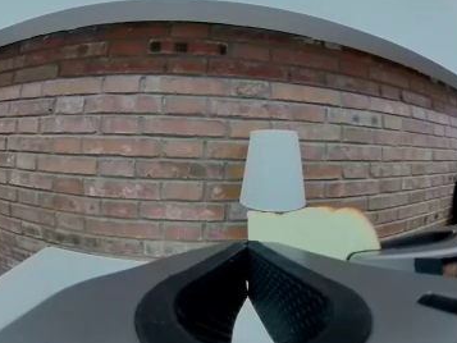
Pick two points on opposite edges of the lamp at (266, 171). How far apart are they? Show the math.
True size ≈ 12.4 cm
Edges: (245, 171), (301, 171)
Size in the image = 301 - 245 = 56 px
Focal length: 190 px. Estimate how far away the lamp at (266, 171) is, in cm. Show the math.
Distance = focal length × true size / size in the image = 190 × 12.4 / 56 = 42.1 cm
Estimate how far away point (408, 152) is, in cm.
63.5
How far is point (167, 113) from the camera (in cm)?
48.7
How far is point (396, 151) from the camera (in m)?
0.621
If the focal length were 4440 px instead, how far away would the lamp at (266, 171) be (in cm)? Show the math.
Distance = focal length × true size / size in the image = 4440 × 12.4 / 56 = 983.1 cm
